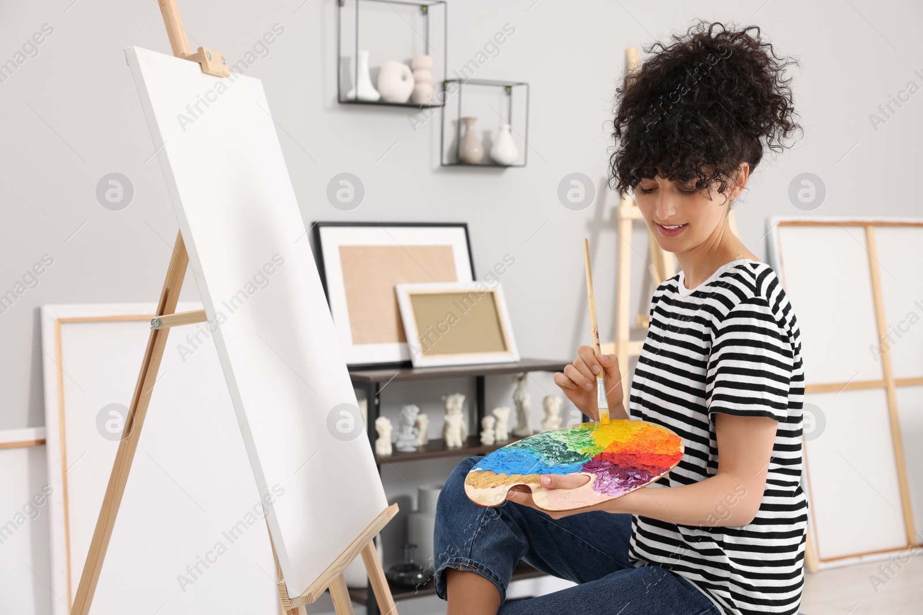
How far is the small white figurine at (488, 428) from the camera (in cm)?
246.5
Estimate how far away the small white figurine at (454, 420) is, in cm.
242.0
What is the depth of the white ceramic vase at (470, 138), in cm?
252.0
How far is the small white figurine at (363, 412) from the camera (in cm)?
226.8
